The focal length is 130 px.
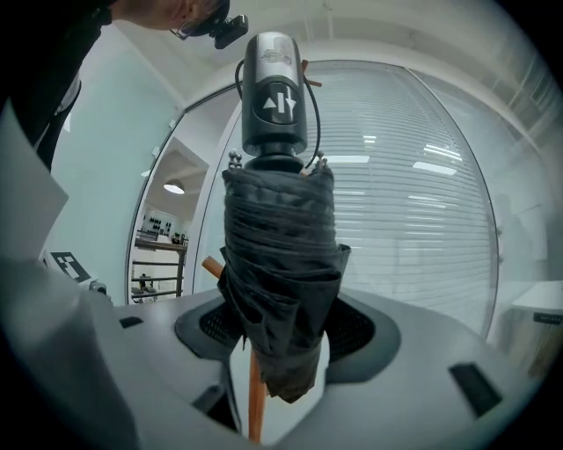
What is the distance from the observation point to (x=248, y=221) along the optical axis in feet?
0.214

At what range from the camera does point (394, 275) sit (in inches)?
9.85

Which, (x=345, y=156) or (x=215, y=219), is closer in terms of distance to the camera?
(x=345, y=156)

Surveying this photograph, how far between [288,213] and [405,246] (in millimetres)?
361

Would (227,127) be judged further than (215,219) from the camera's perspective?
Yes

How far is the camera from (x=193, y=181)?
10.259ft

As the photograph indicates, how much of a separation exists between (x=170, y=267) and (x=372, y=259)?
12.472 feet

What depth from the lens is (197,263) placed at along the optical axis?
1.259 ft

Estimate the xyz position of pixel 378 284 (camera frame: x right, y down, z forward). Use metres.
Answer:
(0.225, 0.147, 0.257)

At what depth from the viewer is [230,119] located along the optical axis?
0.547 metres

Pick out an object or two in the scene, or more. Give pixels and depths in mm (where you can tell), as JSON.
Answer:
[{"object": "doorway", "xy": [162, 254], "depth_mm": 3001}, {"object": "peg", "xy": [211, 264], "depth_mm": 165}, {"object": "thin black cord", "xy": [315, 105]}, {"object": "folded black umbrella", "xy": [280, 290], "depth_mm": 63}]

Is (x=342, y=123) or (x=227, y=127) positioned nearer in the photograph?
(x=342, y=123)

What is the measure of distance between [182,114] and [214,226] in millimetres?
1471

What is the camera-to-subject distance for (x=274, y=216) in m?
0.064

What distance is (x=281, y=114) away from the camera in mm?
73

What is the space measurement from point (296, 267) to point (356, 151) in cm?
43.5

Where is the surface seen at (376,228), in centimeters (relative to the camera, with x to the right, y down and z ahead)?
(22.9, 1.5, 29.0)

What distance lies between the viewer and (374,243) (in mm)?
283
